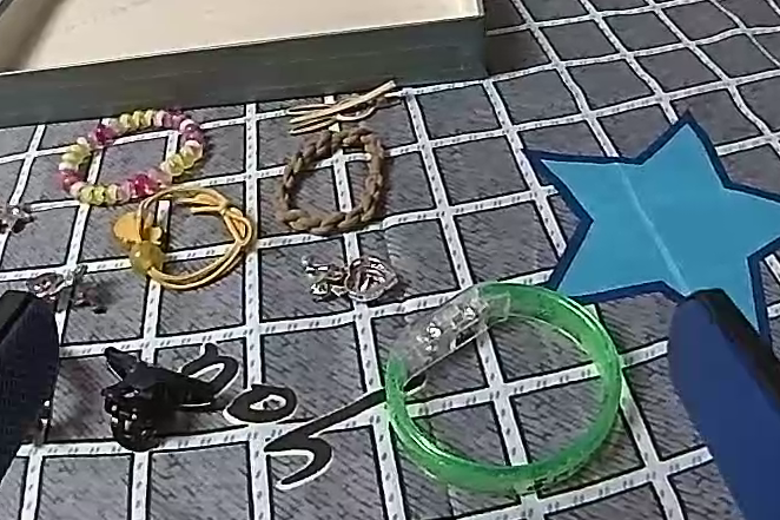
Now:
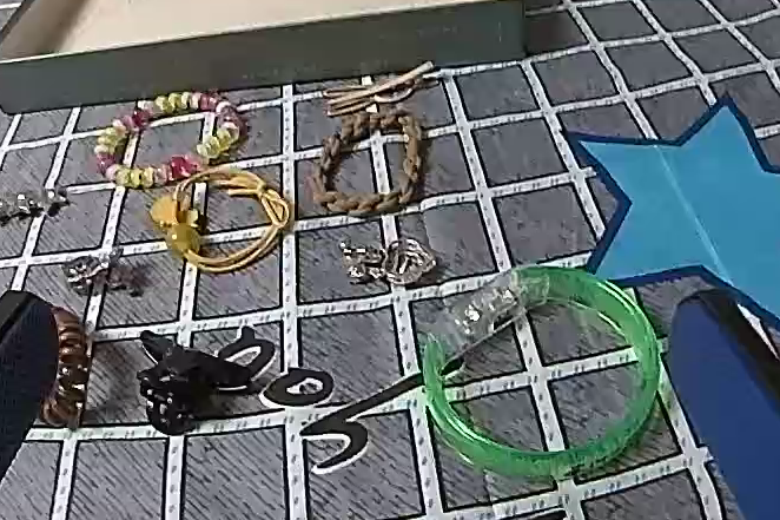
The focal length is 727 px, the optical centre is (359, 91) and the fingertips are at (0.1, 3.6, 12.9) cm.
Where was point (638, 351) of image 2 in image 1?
[600, 366]
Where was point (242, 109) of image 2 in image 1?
[205, 127]
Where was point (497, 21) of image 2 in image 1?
[460, 40]
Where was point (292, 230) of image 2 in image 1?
[255, 248]
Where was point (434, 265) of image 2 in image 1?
[395, 283]
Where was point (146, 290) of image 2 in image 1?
[110, 307]
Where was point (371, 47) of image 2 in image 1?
[334, 66]
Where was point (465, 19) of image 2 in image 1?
[428, 38]
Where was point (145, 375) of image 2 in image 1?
[110, 391]
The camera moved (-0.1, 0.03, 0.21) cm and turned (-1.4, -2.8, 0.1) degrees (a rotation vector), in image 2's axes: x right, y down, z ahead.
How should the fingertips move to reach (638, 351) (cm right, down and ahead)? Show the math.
In image 1: (600, 366)
Lens distortion: too large to triangulate
Depth by eye ~ 20.7 cm
Right of the camera ~ 8.8 cm
Down from the camera ~ 8.2 cm
Offset = (right, down, depth) - fingertips = (8.8, 8.2, 20.7) - (0.1, 3.6, 12.9) = (8.7, 4.6, 7.8) cm
Between the fingers? no
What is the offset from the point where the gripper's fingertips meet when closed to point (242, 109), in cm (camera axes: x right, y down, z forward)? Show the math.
In image 1: (205, 127)
Lens distortion: small
Corrected for the turn = (205, 127) rotated by (1.4, 2.8, -0.1) degrees = (242, 109)
Disparity in x = 242 - 242 = 0 px, too small to triangulate
Depth by eye ~ 35.2 cm
Right of the camera = (x - centre x) * depth / focal length = (242 - 359) * 35.2 / 727 = -5.7 cm
Down from the camera = (y - centre y) * depth / focal length = (109 - 91) * 35.2 / 727 = 0.9 cm
Offset = (right, down, depth) - fingertips = (-5.7, 0.9, 35.2) - (0.1, 3.6, 12.9) = (-5.8, -2.7, 22.3) cm
Between the fingers? no
